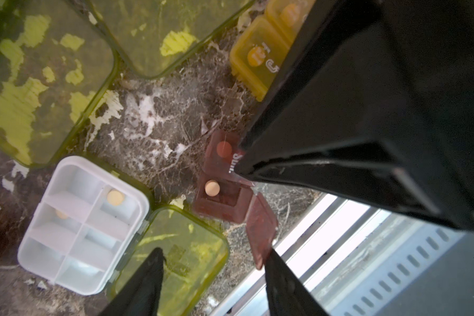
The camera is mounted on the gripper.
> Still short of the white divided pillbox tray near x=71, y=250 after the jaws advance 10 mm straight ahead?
yes
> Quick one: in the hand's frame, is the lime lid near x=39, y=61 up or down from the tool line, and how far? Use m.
up by 0.088 m
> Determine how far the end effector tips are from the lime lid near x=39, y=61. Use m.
0.159 m
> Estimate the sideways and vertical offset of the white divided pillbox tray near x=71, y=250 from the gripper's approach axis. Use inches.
left by 3.9 in / down by 0.9 in
